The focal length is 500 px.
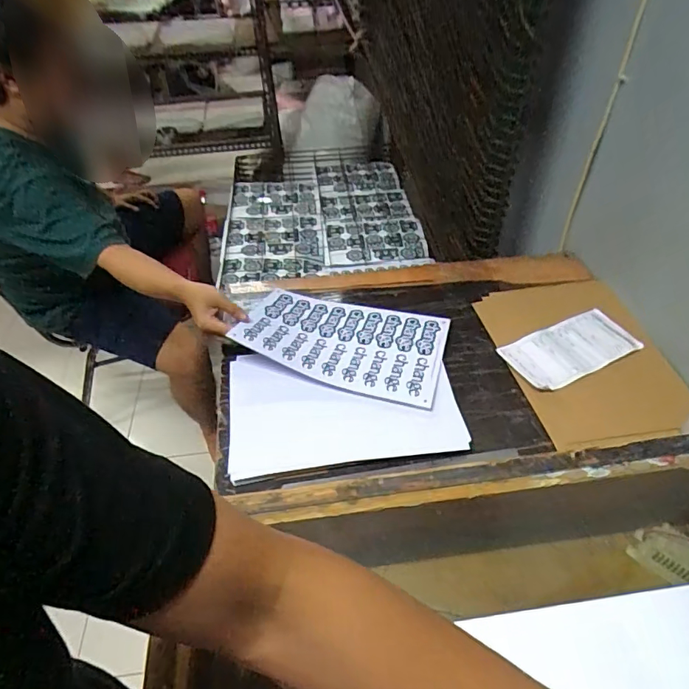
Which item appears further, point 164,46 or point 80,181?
point 164,46

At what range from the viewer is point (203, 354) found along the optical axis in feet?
4.270

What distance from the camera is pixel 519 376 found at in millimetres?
799

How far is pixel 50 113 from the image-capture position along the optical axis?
3.407 feet

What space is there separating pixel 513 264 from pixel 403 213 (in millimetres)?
858

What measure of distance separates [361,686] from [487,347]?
2.114 ft

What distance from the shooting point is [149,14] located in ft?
7.659

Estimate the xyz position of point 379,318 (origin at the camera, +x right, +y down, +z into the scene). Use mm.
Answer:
(63, -47, 894)

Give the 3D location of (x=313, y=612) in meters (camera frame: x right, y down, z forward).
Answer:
(-0.017, 0.149, 0.276)

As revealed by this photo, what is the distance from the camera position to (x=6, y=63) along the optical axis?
899 mm

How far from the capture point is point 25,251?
1.063m

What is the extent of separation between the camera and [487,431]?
728mm

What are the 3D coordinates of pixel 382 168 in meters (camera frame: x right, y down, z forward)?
(0.159, -0.737, 2.074)

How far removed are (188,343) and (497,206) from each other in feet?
2.722

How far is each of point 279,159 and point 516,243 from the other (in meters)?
1.269

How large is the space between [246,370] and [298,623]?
54.7cm

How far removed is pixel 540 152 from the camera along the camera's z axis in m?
1.068

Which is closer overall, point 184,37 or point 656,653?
point 656,653

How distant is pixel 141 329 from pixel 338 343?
0.648 meters

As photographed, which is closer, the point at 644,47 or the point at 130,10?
the point at 644,47

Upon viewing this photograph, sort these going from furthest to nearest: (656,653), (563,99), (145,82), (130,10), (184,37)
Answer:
(130,10)
(184,37)
(145,82)
(563,99)
(656,653)

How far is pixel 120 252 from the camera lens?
0.895 meters

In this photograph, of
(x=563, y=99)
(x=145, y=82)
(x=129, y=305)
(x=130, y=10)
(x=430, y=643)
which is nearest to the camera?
(x=430, y=643)
